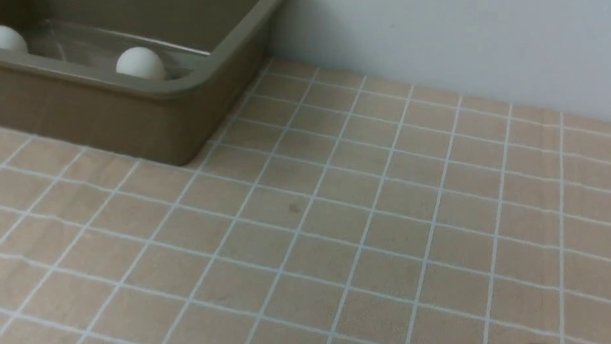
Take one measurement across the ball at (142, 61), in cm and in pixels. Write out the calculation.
True size ≈ 3.7 cm
Edge pixels: (119, 57), (163, 66)
Apparent size = √((163 - 119)² + (66 - 57)²) = 45 px
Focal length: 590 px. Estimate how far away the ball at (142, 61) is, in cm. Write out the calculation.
Distance from the camera = focal length · true size / apparent size = 590 · 3.7 / 45 = 48.5 cm
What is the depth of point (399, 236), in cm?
44.3
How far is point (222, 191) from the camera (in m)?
0.47
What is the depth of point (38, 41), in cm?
59.8
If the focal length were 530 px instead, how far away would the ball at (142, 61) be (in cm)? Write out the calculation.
Distance from the camera = focal length · true size / apparent size = 530 · 3.7 / 45 = 43.6 cm
